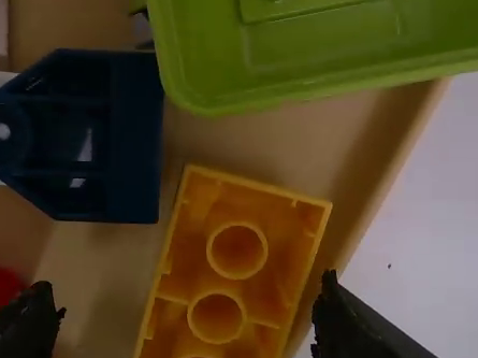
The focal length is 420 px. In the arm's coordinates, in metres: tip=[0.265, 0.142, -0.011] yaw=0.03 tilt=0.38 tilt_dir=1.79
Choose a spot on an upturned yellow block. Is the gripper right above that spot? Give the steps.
Upturned yellow block: at (217, 315)
Going straight down, the gripper lands at: (183, 306)
Gap right in the image ~ 0.007 m
Gap up in the image ~ -0.002 m
Image right, in the arm's axes = (cos(yaw), sin(yaw)) = (cos(0.03), sin(0.03)) = (1.000, 0.030)
Image up, in the arm's axes = (-sin(yaw), cos(yaw)) = (-0.030, 1.000)
Move = gap right * image right + gap up * image up = 0.007 * (1.000, 0.030) + (-0.002) * (-0.030, 1.000) = (0.007, -0.002) m
Goal = tip + move = (0.265, 0.142) + (0.007, -0.002) = (0.272, 0.140) m
Length of the move = sqrt(0.007**2 + (-0.002)**2) = 0.007 m
Lined up (within 0.02 m)? 0.007 < 0.02, so yes
